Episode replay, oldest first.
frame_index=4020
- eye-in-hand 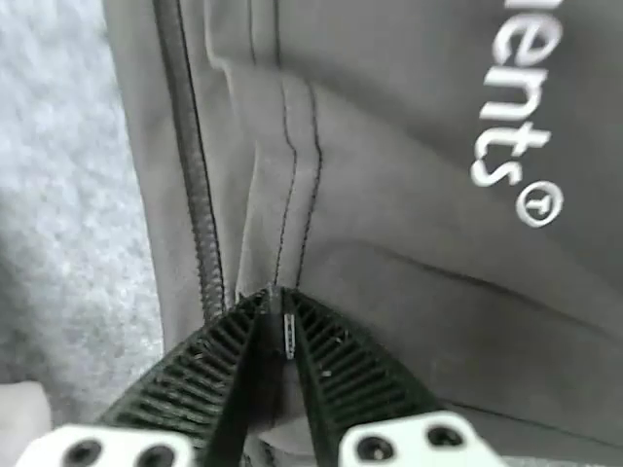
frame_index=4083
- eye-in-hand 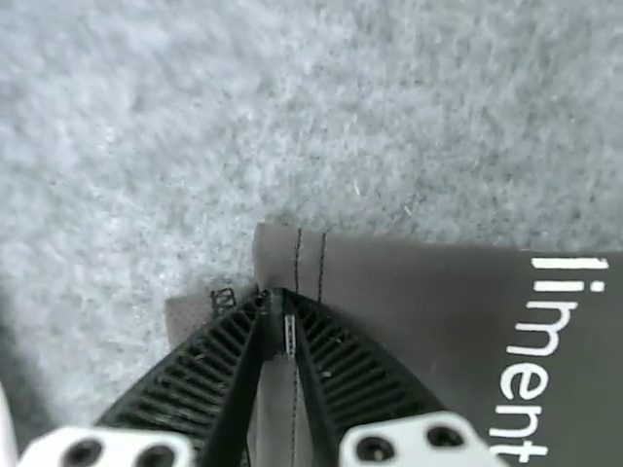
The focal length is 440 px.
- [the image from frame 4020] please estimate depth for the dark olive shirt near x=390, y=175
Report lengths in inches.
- Depth: 4.7 inches.
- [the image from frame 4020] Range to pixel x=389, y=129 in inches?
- About 4.6 inches from the camera.
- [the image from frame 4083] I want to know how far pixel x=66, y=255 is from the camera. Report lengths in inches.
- Depth: 4.4 inches.
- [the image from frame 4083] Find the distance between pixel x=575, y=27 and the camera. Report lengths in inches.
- Its depth is about 3.9 inches.
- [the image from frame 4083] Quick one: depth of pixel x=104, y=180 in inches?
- The camera is 4.2 inches from pixel x=104, y=180.
